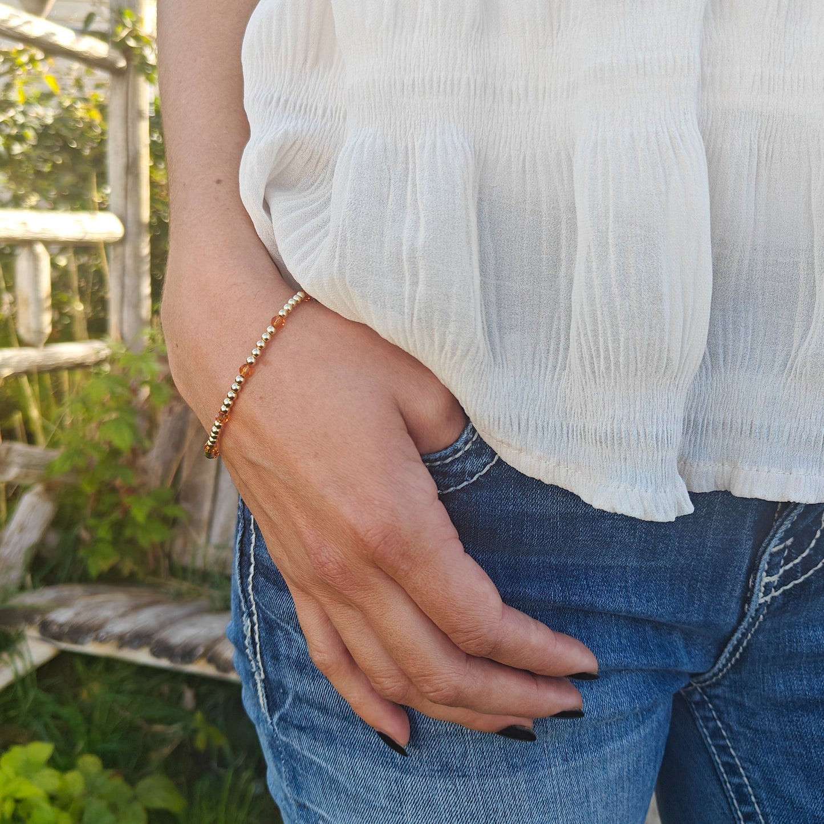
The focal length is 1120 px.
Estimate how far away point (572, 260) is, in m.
0.359
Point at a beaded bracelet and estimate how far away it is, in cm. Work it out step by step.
Position in the image: (248, 370)
Opposite edges: (203, 451), (297, 292)
Apparent size = √((297 - 203)² + (451 - 292)²) = 185 px
Actual size ≈ 6.0 cm
Distance from the camera = focal length × actual size / apparent size = 1120 × 6.0 / 185 = 36.3 cm
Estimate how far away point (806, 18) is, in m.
0.345
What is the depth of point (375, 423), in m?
0.350
